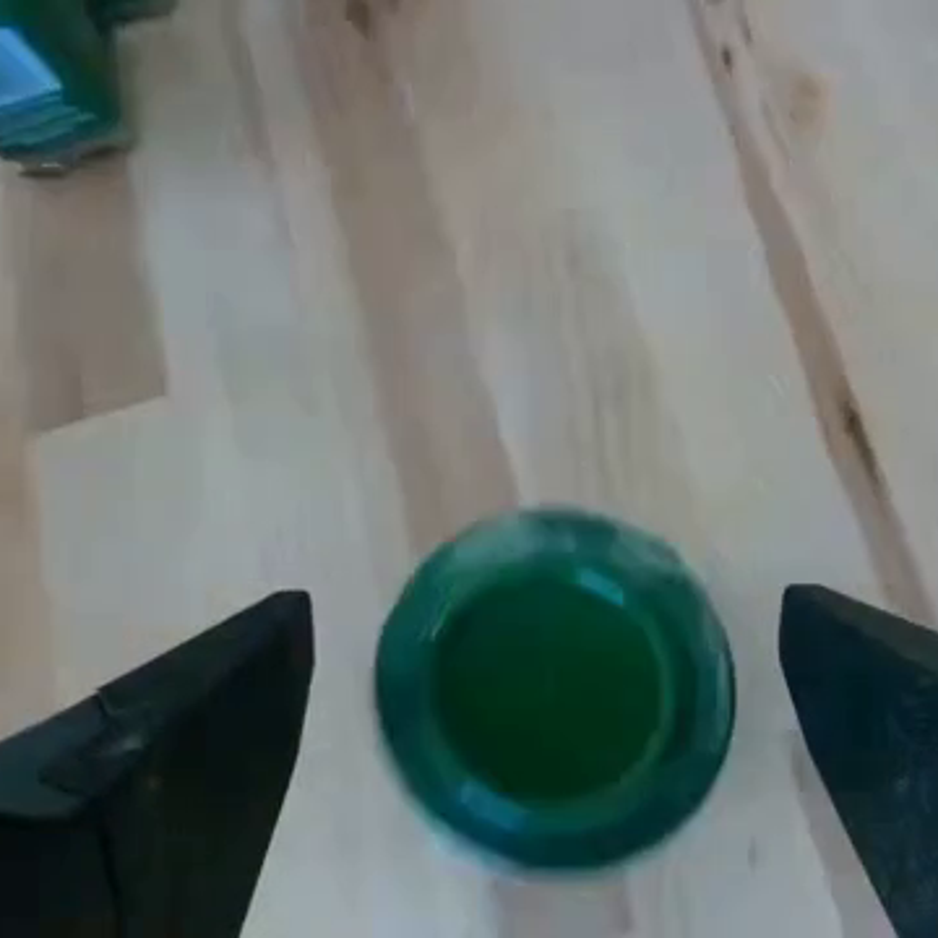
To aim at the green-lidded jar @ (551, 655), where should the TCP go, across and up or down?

right 1 millimetre and down 1 millimetre

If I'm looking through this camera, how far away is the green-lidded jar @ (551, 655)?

104 millimetres

